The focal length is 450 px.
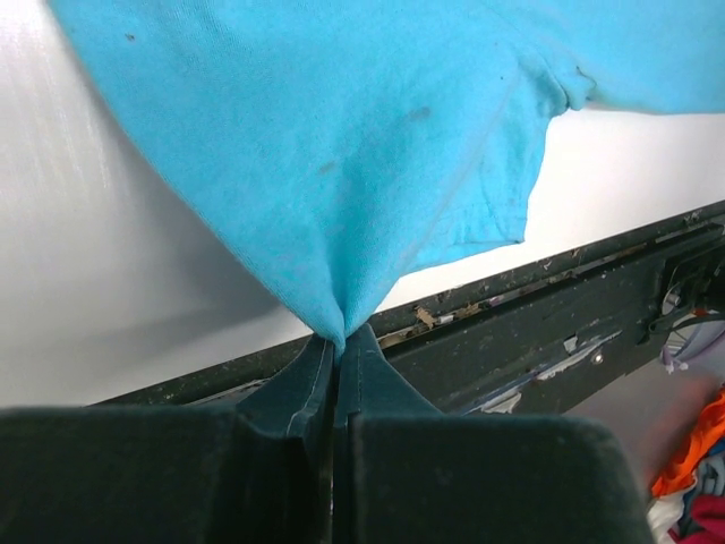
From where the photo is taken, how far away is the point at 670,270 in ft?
1.183

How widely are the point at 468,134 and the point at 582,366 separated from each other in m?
0.256

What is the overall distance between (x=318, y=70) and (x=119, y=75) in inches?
2.14

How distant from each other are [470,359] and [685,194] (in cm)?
22.6

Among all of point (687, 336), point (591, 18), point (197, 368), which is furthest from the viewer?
point (687, 336)

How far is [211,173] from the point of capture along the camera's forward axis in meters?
0.129

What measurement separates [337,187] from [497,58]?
0.082m

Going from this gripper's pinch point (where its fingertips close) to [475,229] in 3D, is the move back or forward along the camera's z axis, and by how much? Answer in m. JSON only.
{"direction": "forward", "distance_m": 0.051}

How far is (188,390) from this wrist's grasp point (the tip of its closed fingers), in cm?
6.4

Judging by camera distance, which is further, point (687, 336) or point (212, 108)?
point (687, 336)

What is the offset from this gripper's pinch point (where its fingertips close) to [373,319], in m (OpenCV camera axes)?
(0.010, 0.000, 0.055)

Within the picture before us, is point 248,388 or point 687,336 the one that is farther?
point 687,336

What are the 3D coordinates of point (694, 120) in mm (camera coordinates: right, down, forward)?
(222, -106, 295)

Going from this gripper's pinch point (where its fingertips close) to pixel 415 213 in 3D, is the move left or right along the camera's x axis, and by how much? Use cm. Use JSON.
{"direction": "right", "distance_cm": 2.3}

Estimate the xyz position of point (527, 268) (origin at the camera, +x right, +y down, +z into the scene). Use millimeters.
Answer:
(95, -5, 260)

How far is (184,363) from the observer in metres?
0.154

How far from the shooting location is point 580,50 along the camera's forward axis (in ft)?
0.645

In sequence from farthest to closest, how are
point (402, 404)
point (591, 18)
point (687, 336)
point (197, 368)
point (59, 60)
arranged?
point (687, 336)
point (591, 18)
point (197, 368)
point (59, 60)
point (402, 404)

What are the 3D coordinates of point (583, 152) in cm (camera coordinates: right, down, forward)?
(11.9, -6.8, 23.9)

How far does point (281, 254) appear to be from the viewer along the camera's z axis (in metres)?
0.139

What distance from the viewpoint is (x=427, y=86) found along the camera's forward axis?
0.154 m

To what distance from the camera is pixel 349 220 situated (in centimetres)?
14.7

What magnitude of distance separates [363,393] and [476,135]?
118mm

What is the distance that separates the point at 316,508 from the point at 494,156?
166 millimetres

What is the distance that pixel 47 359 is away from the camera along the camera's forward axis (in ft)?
0.421

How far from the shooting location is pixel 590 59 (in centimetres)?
20.2

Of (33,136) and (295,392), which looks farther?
(33,136)
